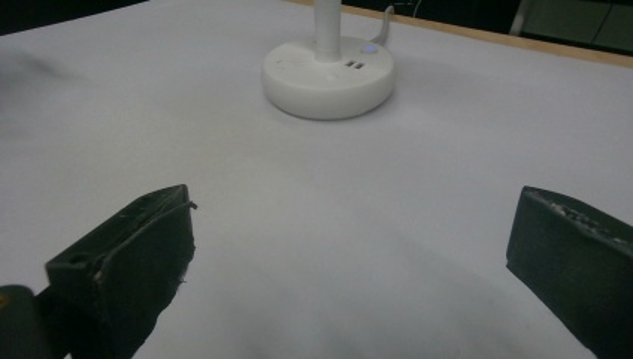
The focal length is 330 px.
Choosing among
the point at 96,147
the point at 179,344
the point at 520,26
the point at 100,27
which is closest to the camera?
the point at 179,344

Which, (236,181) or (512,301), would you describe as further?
(236,181)

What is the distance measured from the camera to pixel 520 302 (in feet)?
0.487

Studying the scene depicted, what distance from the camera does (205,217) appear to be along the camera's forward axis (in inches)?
7.54

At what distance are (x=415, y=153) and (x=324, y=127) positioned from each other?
7.2 cm

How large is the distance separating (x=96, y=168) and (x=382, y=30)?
348mm

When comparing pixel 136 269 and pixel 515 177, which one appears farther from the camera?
pixel 515 177

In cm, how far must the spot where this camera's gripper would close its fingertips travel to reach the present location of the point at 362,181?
10.1

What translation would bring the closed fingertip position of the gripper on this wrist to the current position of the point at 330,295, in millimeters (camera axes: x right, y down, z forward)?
(-2, 49, 41)

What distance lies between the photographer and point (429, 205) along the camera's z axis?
194 mm

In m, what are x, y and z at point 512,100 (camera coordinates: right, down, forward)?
(0.172, -0.068, 0.283)

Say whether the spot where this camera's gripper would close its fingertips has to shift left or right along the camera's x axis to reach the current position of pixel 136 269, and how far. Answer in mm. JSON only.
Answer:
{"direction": "left", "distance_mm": 42}

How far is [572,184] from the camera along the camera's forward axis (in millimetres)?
205

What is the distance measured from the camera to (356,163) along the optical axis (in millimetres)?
224

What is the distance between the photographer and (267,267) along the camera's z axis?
0.166 meters

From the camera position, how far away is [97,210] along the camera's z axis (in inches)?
7.77

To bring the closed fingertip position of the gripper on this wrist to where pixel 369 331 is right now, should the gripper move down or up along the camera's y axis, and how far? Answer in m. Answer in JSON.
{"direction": "down", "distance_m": 0.060}

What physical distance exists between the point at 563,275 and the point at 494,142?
0.191 m

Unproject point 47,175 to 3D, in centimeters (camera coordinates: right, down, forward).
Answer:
(-18.5, -0.2, 22.1)

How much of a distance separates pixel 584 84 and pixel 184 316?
14.92 inches

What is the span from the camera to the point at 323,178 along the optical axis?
214mm

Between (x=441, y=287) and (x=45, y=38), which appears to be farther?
(x=45, y=38)

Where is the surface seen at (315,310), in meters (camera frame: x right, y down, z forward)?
(0.000, 0.060, 0.149)

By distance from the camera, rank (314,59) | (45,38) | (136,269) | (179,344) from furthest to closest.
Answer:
(45,38)
(314,59)
(179,344)
(136,269)

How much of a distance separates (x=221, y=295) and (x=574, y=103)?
316 millimetres

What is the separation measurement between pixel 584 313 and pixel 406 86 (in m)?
0.266

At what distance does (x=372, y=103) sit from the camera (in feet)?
0.846
